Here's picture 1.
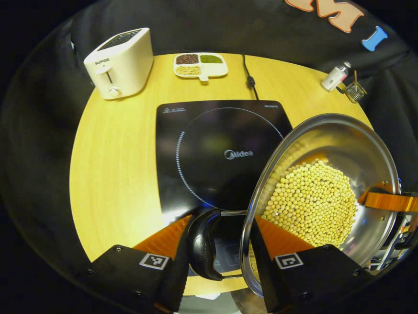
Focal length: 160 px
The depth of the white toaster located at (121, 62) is 0.23 m.
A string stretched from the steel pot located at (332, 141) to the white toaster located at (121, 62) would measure 0.42 m.
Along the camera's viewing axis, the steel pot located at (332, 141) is 0.16 m out.
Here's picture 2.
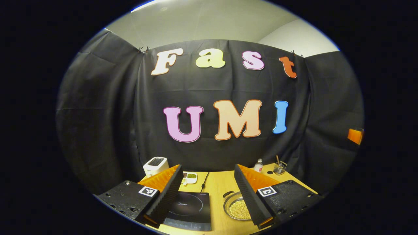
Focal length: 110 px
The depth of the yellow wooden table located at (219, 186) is 0.56 m.
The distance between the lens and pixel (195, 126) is 0.71 m.
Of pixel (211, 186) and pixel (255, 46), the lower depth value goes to pixel (211, 186).
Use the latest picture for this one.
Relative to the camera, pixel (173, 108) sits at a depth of 0.70 m.
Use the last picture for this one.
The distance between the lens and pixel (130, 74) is 0.62 m.
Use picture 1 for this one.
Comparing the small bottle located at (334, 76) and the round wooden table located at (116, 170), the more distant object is the small bottle.
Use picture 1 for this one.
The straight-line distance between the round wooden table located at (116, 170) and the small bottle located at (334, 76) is 0.77 m.
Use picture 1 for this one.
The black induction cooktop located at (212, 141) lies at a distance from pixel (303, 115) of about 0.30 m.
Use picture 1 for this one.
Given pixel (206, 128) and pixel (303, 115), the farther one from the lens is pixel (303, 115).
